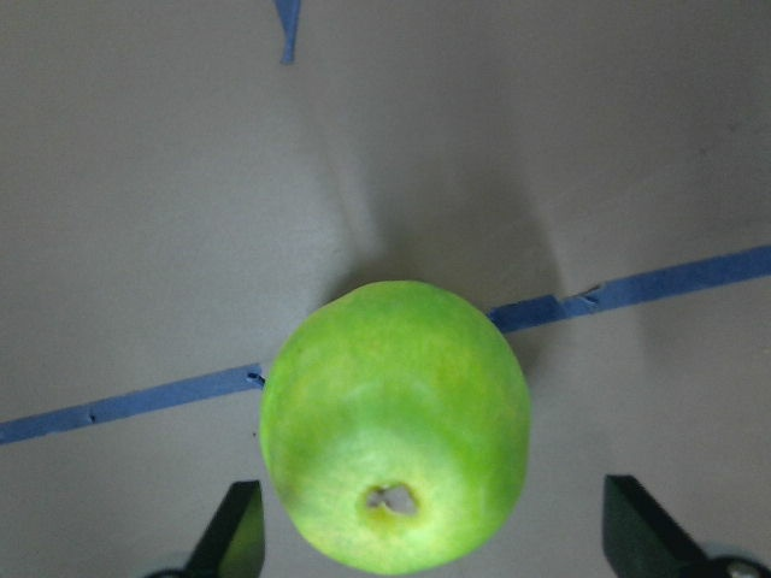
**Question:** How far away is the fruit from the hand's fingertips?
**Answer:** approximately 3.9 cm

